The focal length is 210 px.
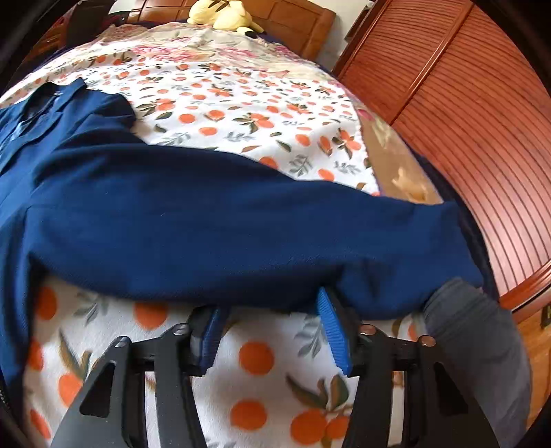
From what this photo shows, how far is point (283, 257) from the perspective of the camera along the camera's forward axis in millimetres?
115

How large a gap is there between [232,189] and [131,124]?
0.492 feet

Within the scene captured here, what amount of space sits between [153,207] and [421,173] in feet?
1.165

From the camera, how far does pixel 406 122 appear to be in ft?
1.676

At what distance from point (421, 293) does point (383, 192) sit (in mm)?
137

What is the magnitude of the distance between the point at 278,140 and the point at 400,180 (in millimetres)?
175

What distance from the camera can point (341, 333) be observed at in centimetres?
7.5

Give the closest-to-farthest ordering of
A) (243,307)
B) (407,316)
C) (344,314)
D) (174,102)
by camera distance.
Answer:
(344,314) < (243,307) < (407,316) < (174,102)

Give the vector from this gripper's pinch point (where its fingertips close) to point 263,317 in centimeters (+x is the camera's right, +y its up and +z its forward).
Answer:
(-0.8, -1.3, -0.9)

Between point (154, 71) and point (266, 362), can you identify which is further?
point (154, 71)

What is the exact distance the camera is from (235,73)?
0.338 metres

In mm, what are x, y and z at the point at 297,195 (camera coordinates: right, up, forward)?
(17, 28, 149)

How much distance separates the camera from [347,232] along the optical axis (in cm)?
14.5

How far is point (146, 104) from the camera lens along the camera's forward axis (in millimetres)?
193

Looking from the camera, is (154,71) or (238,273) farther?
(154,71)

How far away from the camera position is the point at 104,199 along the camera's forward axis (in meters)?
0.102

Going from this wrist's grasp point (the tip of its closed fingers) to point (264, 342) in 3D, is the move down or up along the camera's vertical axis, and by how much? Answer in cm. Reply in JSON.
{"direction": "down", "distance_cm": 2.6}

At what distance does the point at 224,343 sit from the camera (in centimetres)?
10.4

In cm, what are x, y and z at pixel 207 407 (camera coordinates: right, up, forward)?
(-3.5, -9.0, 8.0)

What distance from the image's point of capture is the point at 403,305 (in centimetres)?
12.7

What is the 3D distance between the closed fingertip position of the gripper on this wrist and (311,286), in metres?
0.025

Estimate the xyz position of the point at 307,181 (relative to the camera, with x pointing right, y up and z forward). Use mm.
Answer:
(26, 41, 160)

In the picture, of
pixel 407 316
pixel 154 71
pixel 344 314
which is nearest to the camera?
pixel 344 314

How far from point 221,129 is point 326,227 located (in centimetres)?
15.5

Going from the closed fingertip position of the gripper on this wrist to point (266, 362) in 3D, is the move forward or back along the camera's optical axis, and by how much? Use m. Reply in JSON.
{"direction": "back", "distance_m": 0.024}

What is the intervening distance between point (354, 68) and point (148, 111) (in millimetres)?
1130

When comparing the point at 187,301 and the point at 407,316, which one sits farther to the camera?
the point at 407,316
